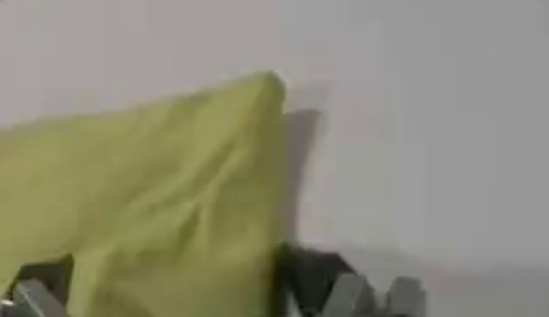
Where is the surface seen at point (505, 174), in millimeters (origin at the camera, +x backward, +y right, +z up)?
(-234, 81, -5)

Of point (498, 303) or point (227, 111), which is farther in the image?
point (227, 111)

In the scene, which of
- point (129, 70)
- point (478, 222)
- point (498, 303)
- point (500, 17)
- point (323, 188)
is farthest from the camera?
point (129, 70)

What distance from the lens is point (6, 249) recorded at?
0.300 m

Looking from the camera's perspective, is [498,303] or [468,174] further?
[468,174]

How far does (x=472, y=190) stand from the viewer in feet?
0.765

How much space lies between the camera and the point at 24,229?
30.6 centimetres

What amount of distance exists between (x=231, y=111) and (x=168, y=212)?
66 mm

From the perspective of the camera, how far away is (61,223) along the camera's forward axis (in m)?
0.299

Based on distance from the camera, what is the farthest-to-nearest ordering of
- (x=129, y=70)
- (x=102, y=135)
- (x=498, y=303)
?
1. (x=129, y=70)
2. (x=102, y=135)
3. (x=498, y=303)

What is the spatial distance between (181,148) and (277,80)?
6.0 cm

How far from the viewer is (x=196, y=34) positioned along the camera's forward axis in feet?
1.313

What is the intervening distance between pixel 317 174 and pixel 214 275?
64 mm

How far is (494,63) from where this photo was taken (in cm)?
28.0

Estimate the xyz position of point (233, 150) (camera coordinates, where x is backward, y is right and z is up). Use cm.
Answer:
(-28.2, -2.0, 0.4)

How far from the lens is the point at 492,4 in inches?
12.23

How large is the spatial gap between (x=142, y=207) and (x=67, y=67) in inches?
7.98

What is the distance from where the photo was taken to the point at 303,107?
0.305m

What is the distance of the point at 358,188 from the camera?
25.3 cm

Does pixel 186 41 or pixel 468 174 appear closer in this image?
pixel 468 174

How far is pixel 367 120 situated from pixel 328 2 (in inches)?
4.61

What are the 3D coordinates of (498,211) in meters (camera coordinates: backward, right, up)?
(-0.224, 0.075, -0.018)

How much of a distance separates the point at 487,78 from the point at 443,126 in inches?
1.26
